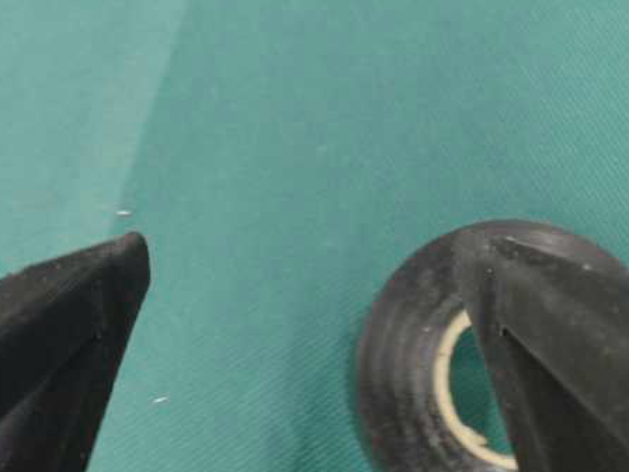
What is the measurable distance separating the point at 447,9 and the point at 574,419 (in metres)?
0.138

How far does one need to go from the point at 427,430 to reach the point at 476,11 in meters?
0.111

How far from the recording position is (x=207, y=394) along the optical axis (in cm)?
20.6

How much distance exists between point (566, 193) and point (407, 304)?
0.184 feet

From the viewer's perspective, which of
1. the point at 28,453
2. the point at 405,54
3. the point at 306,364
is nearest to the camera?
the point at 28,453

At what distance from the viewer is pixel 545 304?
0.370 feet

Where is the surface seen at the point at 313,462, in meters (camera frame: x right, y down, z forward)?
(0.000, 0.051, 0.204)

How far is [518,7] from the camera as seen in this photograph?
0.780ft

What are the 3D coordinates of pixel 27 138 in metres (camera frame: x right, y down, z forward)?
(-0.069, -0.024, 0.219)

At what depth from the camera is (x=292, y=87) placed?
0.746 ft

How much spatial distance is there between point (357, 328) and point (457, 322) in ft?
0.086

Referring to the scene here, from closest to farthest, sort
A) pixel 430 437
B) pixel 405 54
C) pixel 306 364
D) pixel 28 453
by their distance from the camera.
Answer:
1. pixel 28 453
2. pixel 430 437
3. pixel 306 364
4. pixel 405 54

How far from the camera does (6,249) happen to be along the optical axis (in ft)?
0.695

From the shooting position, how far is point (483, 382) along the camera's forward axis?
210 mm

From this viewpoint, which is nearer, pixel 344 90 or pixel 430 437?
pixel 430 437

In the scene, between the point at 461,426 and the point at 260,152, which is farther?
the point at 260,152

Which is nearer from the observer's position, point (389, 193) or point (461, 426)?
point (461, 426)

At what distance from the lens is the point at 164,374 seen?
0.678ft

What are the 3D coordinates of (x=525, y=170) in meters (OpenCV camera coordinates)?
(0.052, -0.016, 0.226)

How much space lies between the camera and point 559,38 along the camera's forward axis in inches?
9.30

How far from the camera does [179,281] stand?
0.213 metres

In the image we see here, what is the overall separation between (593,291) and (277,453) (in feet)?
0.366

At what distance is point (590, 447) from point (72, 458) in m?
0.072
